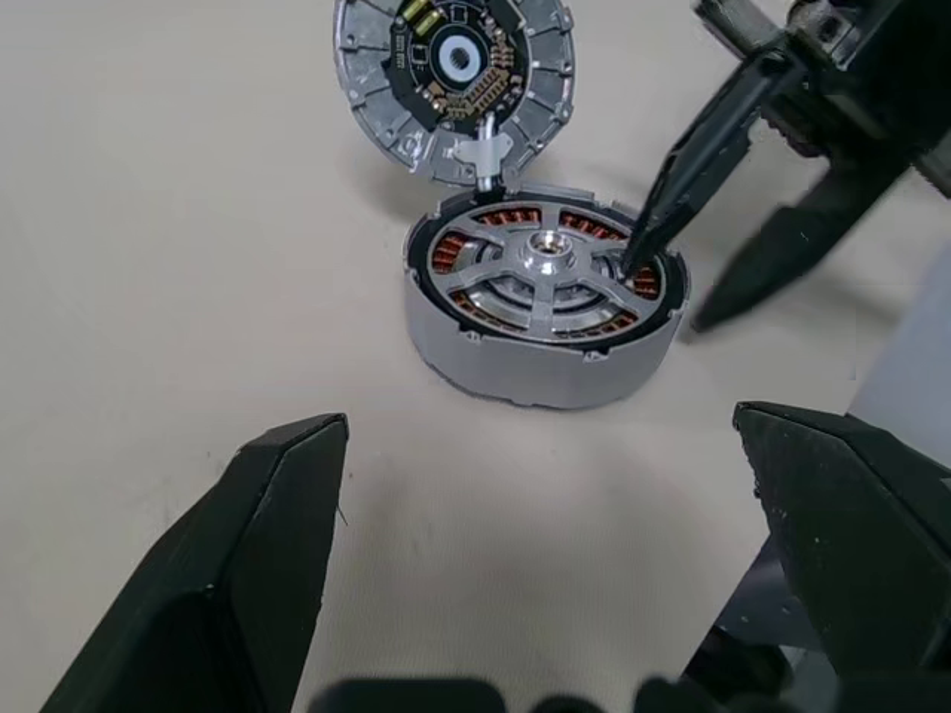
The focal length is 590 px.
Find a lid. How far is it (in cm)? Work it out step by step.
Location: (431, 70)
Endpoints: (346, 92), (572, 92)
Apparent size = 572 - 346 = 226 px
Physical size ≈ 7.5 cm
Distance from the camera = focal length * physical size / apparent size = 590 * 7.5 / 226 = 19.6 cm
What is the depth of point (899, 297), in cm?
22.9
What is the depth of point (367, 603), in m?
0.13
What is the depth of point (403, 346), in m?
0.18
